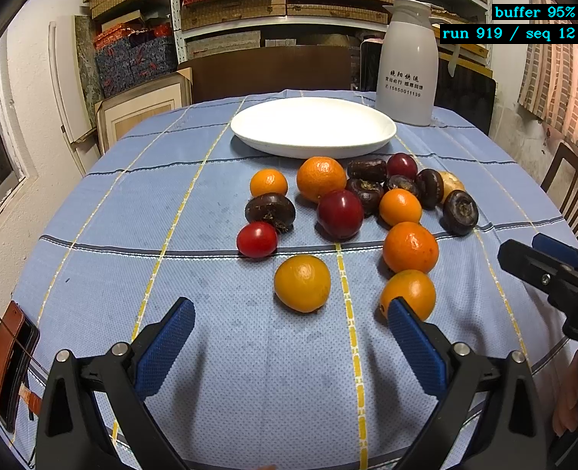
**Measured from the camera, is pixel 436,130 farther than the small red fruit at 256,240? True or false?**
True

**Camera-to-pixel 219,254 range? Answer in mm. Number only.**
193

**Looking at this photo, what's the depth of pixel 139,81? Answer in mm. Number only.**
953

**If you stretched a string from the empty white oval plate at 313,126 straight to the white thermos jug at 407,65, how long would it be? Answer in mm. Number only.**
252

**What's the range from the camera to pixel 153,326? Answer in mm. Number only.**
80

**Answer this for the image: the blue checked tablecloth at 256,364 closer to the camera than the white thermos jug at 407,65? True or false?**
True

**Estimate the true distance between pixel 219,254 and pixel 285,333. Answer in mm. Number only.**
89

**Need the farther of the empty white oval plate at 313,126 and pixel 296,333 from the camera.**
empty white oval plate at 313,126

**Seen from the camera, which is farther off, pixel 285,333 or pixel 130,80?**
pixel 130,80

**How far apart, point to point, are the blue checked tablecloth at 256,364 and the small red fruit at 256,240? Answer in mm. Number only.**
89

